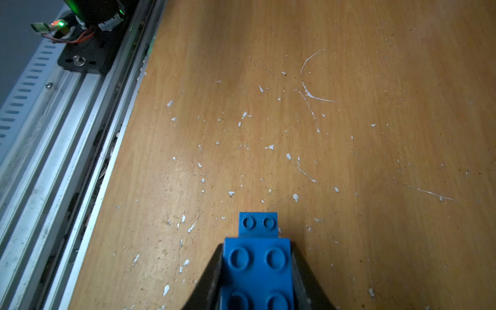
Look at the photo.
> tool tip to the blue brick at pixel (257, 223), distance please
1) 2.1 cm
2) 1.2 cm
3) 3.9 cm
3
